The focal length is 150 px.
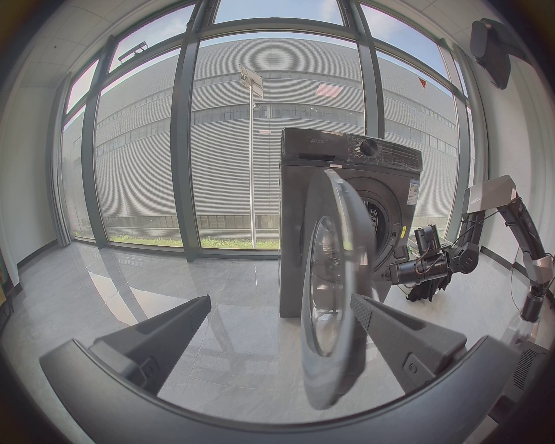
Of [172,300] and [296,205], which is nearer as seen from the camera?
[296,205]

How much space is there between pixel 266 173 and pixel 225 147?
13.67 inches

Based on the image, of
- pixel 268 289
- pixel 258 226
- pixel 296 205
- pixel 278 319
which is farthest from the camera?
pixel 258 226

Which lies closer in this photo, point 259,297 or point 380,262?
point 380,262

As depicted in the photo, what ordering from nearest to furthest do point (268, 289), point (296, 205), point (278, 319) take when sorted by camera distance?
point (296, 205)
point (278, 319)
point (268, 289)

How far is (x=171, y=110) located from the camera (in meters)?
0.75

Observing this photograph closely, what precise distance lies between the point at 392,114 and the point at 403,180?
2.924 ft

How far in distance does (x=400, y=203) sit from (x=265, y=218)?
867 mm

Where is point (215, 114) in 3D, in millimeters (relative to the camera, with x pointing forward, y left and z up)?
(898, 438, 777)

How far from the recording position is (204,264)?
3.551 ft

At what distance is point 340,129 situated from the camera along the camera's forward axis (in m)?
0.93

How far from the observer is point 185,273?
0.95 m

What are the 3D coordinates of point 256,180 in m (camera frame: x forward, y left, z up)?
(1.050, 0.141, 0.298)

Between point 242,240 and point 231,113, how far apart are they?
38.16 inches

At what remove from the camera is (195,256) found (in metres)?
1.14

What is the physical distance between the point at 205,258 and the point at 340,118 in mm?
1501

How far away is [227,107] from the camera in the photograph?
34.78 inches

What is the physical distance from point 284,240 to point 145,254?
143.2 cm

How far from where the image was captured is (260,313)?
2.244 feet

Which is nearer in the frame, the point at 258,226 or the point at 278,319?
the point at 278,319

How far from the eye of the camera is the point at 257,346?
0.51 m

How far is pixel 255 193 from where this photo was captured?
107.9 centimetres

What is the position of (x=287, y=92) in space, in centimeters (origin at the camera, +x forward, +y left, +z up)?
(84.5, -7.6, 90.9)
